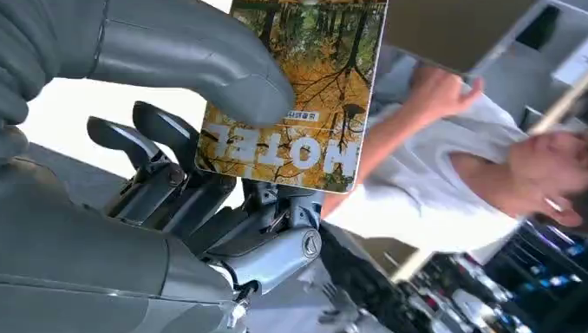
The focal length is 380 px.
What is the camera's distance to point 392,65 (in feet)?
2.159

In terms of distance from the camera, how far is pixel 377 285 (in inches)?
76.97

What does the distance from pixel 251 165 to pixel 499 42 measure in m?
0.242

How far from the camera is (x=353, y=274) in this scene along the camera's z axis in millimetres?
1983

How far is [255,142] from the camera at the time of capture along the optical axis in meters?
0.122

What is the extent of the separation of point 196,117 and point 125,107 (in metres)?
0.093

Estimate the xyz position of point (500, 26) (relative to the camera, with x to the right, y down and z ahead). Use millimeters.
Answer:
(154, -104, 278)

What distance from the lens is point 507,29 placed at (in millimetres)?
273

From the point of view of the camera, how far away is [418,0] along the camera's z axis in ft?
1.091

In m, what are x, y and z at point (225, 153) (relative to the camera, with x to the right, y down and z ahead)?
(-0.023, -0.005, 0.125)

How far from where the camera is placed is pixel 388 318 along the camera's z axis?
182.7cm

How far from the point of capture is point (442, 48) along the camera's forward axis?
294mm

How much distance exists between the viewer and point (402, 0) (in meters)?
0.341

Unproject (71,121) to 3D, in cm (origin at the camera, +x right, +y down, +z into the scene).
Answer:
(-21.3, -4.3, 35.2)

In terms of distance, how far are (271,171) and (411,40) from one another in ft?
0.806
